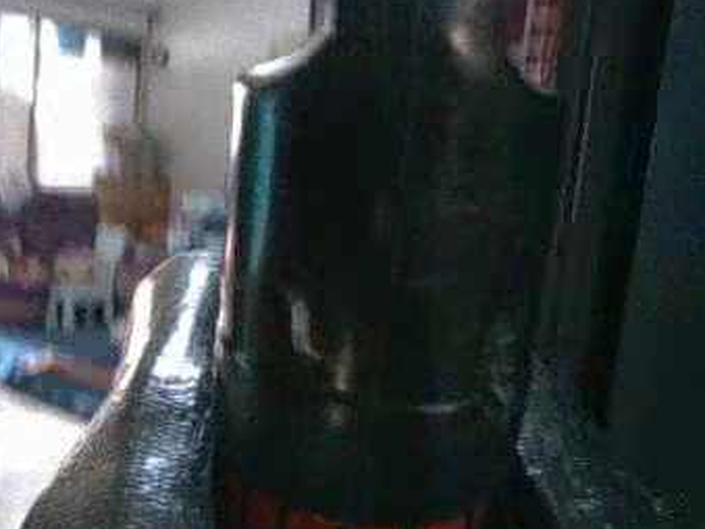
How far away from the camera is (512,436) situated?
0.205ft

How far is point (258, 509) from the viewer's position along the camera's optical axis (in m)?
0.061

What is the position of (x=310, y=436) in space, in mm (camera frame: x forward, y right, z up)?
(59, -3, -12)

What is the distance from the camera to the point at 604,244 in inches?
29.92

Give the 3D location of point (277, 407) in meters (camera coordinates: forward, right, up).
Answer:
(0.059, -0.005, -0.010)

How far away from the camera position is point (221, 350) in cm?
6.3

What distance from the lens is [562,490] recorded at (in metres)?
0.061

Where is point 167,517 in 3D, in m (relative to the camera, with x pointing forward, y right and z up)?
(0.056, -0.013, -0.017)

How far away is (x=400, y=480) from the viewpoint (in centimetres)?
5.9

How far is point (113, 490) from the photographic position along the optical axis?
0.188 ft

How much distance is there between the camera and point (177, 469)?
5.9 cm

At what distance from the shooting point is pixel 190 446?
6.2 centimetres
